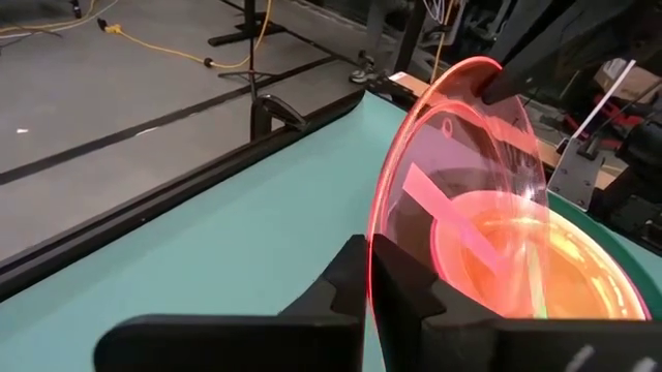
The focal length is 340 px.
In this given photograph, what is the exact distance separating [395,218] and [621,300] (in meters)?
0.275

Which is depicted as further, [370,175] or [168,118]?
[168,118]

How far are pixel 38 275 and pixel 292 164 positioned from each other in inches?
9.50

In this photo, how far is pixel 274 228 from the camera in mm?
321

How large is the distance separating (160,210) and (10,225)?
1.341 m

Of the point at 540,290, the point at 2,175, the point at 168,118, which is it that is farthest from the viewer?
the point at 168,118

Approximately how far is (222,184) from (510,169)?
0.269 m

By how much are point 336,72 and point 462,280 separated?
253.7 cm

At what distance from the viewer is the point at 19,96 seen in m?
1.714

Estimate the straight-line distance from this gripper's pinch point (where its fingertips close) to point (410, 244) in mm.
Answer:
39

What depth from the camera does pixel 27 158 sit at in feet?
4.673

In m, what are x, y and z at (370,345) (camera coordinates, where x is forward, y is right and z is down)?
(0.257, 0.028, 0.120)

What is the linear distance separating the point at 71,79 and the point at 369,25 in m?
2.174

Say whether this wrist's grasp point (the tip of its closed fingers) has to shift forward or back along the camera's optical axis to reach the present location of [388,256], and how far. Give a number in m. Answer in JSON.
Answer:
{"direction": "back", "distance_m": 0.024}

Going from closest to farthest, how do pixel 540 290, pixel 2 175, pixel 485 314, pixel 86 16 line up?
pixel 485 314, pixel 540 290, pixel 2 175, pixel 86 16

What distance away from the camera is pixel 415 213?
0.146 metres

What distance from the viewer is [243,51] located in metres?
2.509

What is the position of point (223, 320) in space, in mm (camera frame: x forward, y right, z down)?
(35, -12, 14)

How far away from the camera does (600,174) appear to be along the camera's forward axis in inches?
18.68

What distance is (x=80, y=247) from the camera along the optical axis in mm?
261

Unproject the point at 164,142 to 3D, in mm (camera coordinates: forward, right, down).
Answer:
(1652, -839, -235)

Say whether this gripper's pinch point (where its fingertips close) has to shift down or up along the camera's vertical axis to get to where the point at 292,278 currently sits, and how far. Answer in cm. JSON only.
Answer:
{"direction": "down", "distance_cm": 5.7}

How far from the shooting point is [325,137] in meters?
0.436

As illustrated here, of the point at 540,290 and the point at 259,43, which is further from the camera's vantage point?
the point at 259,43

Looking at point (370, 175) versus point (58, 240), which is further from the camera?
point (370, 175)

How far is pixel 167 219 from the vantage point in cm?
30.5

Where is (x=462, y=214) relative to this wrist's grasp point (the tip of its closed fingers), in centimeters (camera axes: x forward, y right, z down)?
(6.0, 5.5, -0.6)
